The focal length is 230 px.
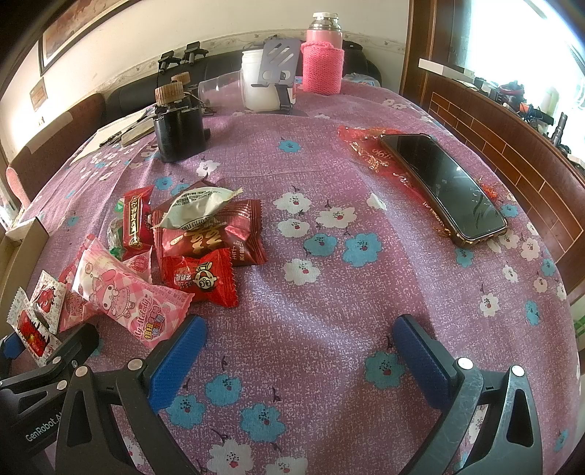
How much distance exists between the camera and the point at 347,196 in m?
0.174

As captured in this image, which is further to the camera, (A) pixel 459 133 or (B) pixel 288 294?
(A) pixel 459 133

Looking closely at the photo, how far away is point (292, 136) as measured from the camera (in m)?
0.238

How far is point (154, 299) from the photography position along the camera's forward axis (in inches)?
4.05

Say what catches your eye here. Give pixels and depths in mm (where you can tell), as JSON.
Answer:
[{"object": "phone", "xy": [446, 183], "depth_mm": 181}, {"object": "pink packet", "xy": [128, 296]}, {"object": "white wrapper", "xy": [201, 205], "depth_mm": 117}, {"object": "white jar", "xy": [256, 97], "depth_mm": 265}, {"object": "clear cup", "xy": [219, 90]}, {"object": "pink flask", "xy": [324, 55]}]

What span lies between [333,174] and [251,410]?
0.187 meters

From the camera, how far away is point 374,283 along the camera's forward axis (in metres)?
0.129

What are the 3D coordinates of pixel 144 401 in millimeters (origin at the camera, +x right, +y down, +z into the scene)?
(-45, 43, 43)

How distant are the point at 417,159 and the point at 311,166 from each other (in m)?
0.115

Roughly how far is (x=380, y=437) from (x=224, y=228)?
0.466ft

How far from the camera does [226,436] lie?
3.04 inches

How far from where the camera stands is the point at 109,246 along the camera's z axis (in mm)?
145

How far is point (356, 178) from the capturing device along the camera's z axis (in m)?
0.189

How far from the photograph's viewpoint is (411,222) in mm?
159

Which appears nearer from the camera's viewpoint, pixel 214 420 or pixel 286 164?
pixel 214 420

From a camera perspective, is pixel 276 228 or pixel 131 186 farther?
pixel 131 186

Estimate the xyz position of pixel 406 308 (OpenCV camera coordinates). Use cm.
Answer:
(6.2, 3.2, 11.8)

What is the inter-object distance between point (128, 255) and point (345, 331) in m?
0.161
